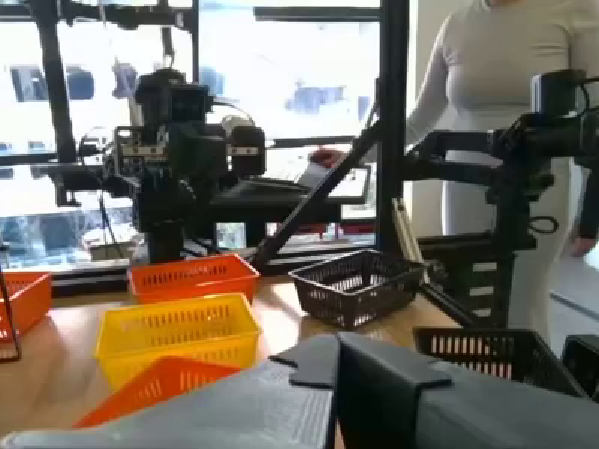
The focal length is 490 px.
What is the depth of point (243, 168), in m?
0.65
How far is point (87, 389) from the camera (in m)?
0.49
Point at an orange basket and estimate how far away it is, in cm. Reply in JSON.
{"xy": [219, 268], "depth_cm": 70.8}
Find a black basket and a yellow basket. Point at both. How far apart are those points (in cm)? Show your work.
Black basket: at (345, 298), depth: about 57.3 cm
Yellow basket: at (140, 331), depth: about 54.3 cm
Offset in the image plane: about 23.6 cm
Depth offset = 57.3 - 54.3 = 3.0 cm
Total distance = sqrt(offset in the image plane^2 + depth offset^2) = sqrt(23.6^2 + 3.0^2) = 23.8 cm
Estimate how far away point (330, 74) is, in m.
3.16
